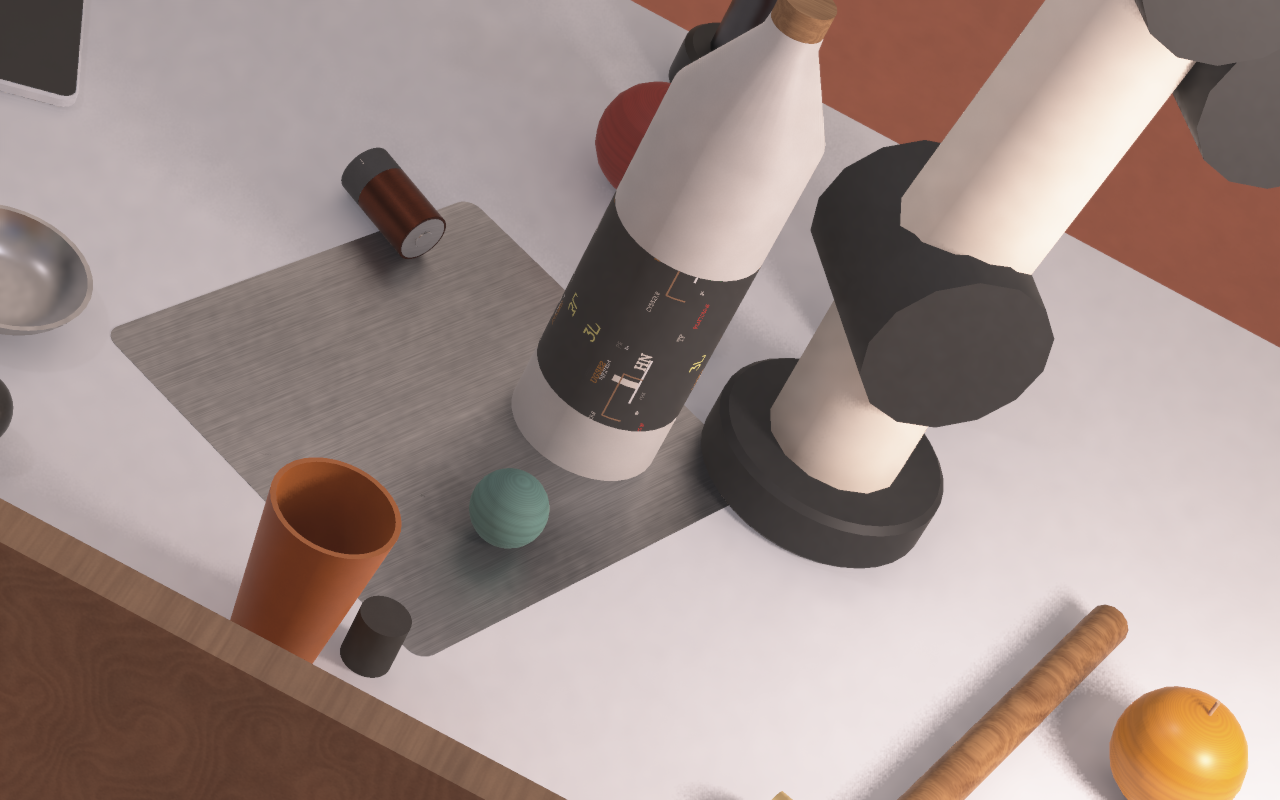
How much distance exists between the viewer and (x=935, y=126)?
3.538 metres

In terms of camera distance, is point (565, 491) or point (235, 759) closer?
point (235, 759)

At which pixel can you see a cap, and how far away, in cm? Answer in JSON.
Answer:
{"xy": [375, 636], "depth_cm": 165.7}

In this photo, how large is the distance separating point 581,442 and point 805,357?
13.7 centimetres

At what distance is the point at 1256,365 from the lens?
2.202 metres

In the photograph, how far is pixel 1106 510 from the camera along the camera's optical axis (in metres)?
2.022

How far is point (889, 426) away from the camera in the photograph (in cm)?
184.7

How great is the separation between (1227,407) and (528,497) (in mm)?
591

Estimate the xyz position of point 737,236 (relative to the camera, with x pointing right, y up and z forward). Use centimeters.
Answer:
(5.1, 8.5, 174.3)

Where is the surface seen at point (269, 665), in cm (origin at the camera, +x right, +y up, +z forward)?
(-13.5, -9.7, 121.3)

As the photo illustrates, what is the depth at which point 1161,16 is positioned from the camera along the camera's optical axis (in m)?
1.645

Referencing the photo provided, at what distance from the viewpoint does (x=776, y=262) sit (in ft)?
6.800

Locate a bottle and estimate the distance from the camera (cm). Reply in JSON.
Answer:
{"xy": [678, 247], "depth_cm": 174.9}

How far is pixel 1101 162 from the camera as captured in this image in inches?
68.29

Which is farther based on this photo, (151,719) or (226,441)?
(226,441)

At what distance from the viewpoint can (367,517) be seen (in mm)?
1641

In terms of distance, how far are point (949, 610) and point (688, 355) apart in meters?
0.227

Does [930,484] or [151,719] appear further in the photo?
[930,484]

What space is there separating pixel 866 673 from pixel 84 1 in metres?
0.612
